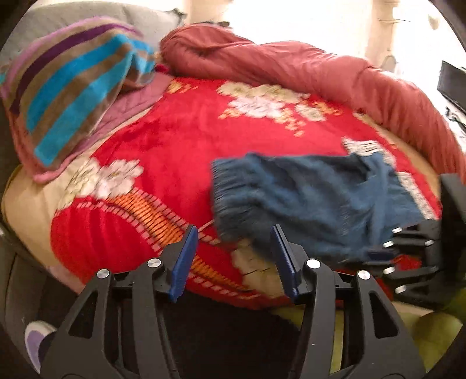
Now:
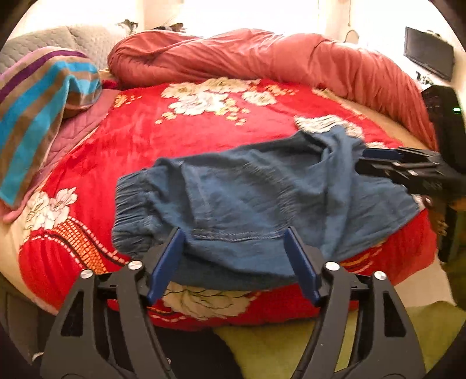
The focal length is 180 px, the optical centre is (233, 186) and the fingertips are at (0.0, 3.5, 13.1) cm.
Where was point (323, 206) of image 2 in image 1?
[369, 220]
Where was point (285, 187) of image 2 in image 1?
[346, 199]
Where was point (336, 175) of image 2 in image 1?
[377, 195]
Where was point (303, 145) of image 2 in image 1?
[354, 165]
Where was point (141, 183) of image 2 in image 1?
[243, 168]
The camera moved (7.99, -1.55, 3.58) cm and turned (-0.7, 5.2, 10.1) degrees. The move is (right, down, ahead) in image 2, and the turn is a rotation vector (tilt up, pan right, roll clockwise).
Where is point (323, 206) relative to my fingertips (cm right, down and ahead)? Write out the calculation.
Same point in image 1: (369, 220)
Lens distortion: too large to triangulate
Depth by eye ≈ 19.6 cm
Right of the camera ≈ 10.8 cm
Down from the camera ≈ 2.4 cm
Offset = (right, down, depth) − fingertips = (10.8, 2.4, 19.6) − (0.0, 3.5, 13.1) = (10.8, -1.1, 6.5) cm
Between the fingers? no
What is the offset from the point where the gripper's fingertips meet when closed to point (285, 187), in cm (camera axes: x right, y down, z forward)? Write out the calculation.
Same point in image 1: (346, 199)
Lens distortion: too large to triangulate
Depth by eye ≈ 21.2 cm
Right of the camera ≈ 6.4 cm
Down from the camera ≈ 0.1 cm
Offset = (right, down, depth) − fingertips = (6.4, 0.1, 21.2) − (0.0, 3.5, 13.1) = (6.4, -3.4, 8.1) cm
Between the fingers? no
